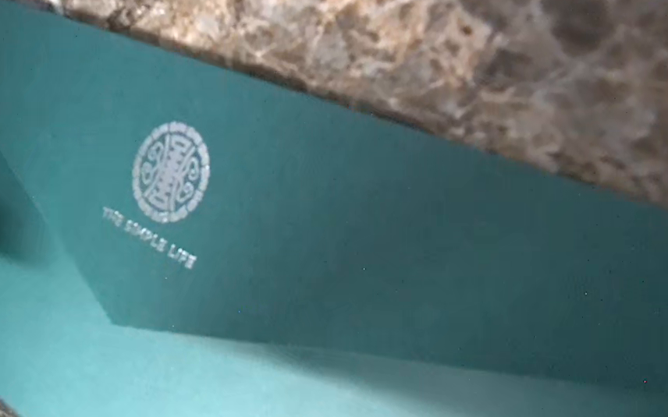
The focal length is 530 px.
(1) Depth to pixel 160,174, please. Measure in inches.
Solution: 4.8 inches
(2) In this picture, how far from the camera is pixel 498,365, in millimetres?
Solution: 93 millimetres
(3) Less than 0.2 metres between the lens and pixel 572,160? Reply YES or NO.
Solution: YES
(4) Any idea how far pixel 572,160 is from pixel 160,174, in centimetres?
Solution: 8.6 centimetres
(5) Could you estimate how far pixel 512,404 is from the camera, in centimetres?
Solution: 9.2 centimetres
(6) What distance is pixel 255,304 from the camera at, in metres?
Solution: 0.113 metres
